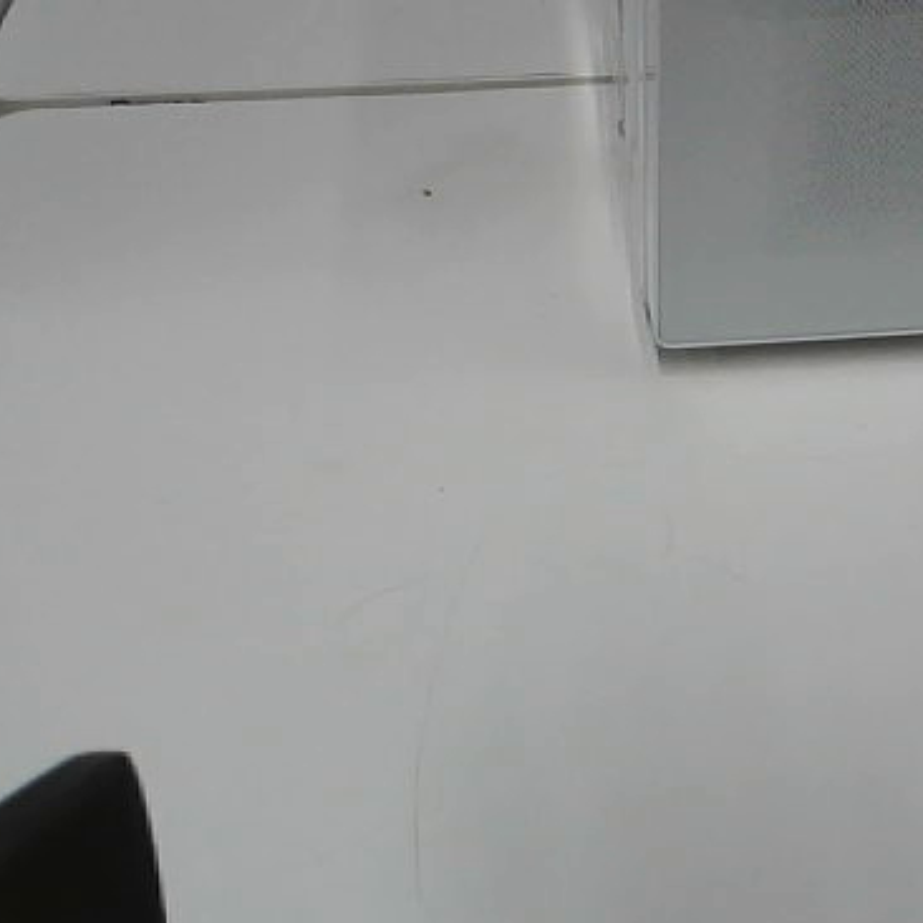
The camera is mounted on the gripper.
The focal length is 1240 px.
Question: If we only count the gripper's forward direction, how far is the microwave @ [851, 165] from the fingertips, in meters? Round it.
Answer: ~0.40 meters

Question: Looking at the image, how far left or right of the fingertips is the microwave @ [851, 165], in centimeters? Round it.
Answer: right 9 centimeters

